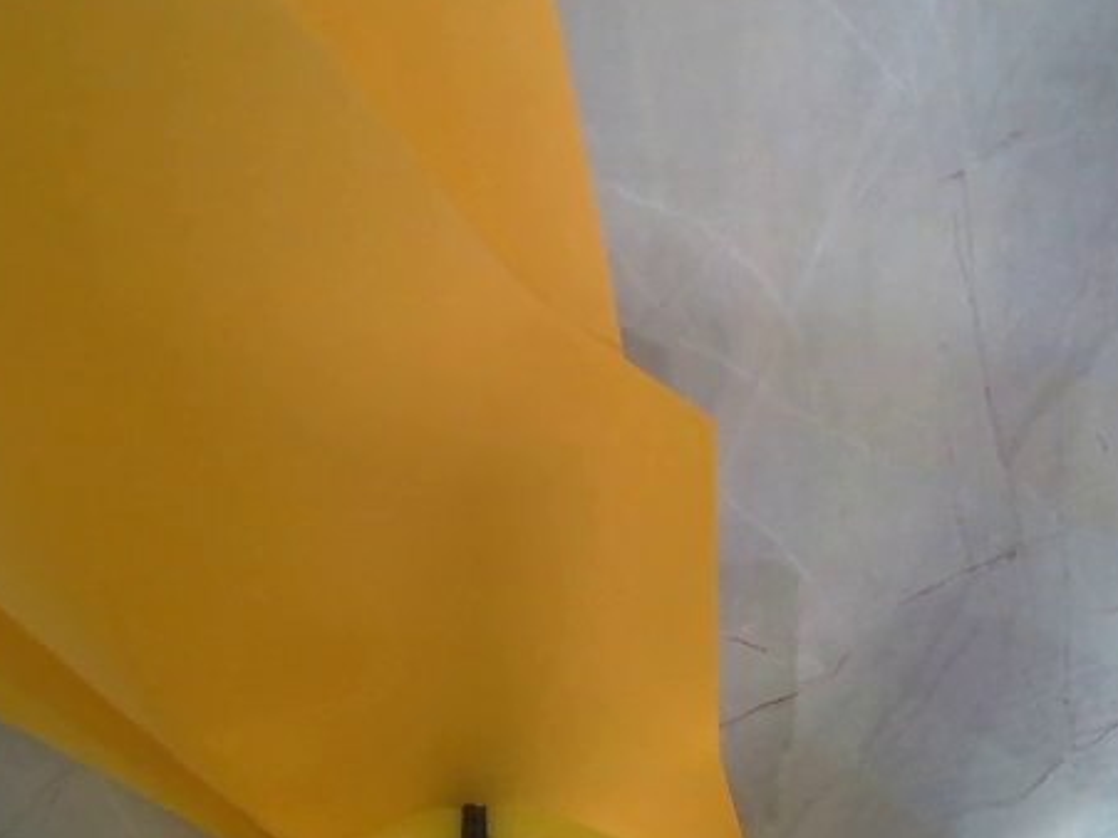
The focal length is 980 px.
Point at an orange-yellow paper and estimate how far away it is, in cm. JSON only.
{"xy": [60, 239], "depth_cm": 6.0}
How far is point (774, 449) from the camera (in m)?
0.10
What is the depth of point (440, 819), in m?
0.08
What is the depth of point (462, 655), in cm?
8.6
